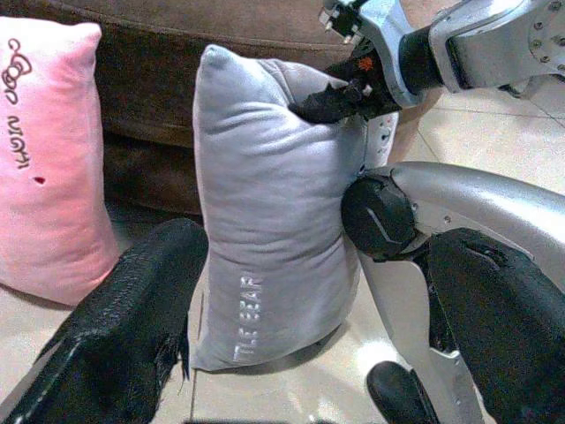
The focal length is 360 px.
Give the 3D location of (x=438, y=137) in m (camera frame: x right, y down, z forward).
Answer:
(0.425, -0.213, 1.017)

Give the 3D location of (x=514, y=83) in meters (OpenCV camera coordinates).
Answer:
(0.156, -0.089, 0.247)

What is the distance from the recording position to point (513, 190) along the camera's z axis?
0.952 feet

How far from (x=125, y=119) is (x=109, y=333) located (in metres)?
0.501

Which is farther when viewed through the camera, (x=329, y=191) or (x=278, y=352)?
(x=278, y=352)

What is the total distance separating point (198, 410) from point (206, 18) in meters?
0.480

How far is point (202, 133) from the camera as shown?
358 millimetres

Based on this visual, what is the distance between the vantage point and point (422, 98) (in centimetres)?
30.9

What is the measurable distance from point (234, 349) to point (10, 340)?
0.309 meters

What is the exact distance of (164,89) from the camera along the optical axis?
45.3 centimetres

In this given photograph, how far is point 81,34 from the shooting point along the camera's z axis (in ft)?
1.222

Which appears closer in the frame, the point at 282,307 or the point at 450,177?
the point at 450,177

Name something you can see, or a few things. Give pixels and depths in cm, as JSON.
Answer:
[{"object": "pillow", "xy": [264, 202], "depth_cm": 37.6}]

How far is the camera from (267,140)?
352 mm

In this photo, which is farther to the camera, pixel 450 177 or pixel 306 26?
pixel 306 26

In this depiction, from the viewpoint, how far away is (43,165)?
0.404m

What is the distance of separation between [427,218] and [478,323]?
0.894 feet

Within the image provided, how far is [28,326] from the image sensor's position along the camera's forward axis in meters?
0.503
